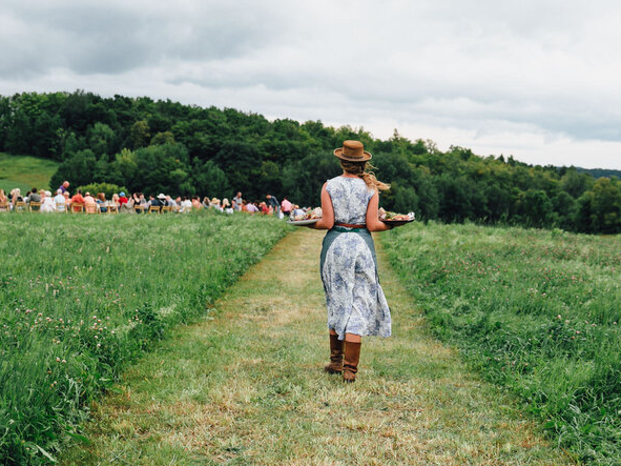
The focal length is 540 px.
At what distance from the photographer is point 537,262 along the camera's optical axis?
13.9 meters

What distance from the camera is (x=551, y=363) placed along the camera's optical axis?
635cm

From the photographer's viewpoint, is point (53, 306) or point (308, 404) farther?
point (53, 306)

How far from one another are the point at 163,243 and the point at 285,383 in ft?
36.1

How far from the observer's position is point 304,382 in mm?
6674

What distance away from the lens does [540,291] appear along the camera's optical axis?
1016 cm

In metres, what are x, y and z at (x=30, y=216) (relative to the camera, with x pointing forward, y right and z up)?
(24.29, -11.58, 0.74)

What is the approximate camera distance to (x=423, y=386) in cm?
649

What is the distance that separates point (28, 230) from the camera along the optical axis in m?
17.8

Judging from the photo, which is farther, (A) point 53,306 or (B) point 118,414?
(A) point 53,306

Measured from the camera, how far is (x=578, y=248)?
1806cm

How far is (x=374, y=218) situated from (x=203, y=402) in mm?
2917

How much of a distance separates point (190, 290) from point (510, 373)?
6.42 m

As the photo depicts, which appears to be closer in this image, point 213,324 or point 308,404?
point 308,404

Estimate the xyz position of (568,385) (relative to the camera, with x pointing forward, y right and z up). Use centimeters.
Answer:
(565, 279, -164)

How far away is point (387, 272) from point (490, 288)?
5956 millimetres

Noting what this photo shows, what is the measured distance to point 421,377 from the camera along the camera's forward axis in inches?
270

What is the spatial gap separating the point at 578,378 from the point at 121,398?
4.98m

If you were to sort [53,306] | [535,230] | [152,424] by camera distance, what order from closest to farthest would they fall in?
1. [152,424]
2. [53,306]
3. [535,230]

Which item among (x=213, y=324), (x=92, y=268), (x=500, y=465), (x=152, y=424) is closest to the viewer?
(x=500, y=465)

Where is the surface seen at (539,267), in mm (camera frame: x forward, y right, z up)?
(12783, 5607, -853)

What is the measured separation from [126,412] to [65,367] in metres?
0.76

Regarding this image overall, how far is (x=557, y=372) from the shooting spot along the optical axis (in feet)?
19.9
